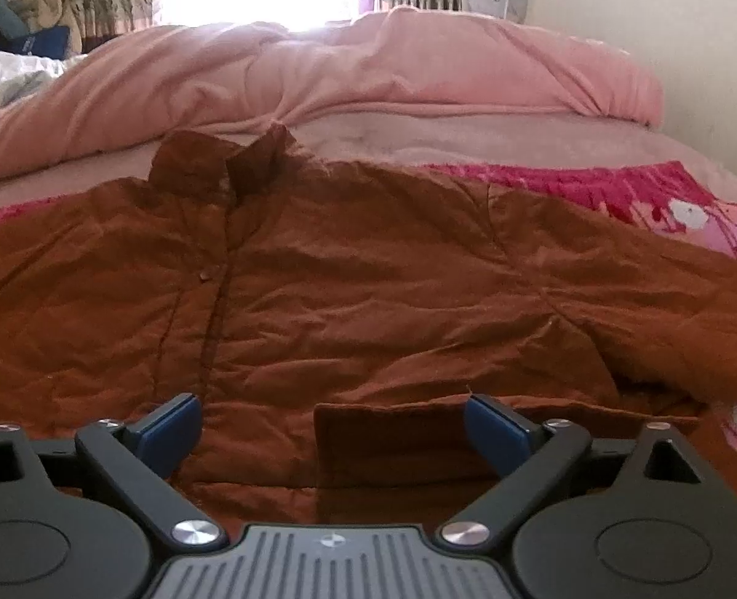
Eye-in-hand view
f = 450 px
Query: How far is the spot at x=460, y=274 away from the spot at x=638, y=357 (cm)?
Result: roughly 12.4 centimeters
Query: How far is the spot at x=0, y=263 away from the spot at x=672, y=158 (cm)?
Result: roughly 86.4 centimeters
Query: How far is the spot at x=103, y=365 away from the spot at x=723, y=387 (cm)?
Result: roughly 35.2 centimeters
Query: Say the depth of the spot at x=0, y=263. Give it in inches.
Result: roughly 10.4 inches
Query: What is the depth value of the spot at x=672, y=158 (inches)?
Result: roughly 23.8 inches
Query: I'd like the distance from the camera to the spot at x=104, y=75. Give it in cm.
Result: roughly 55.1 centimeters
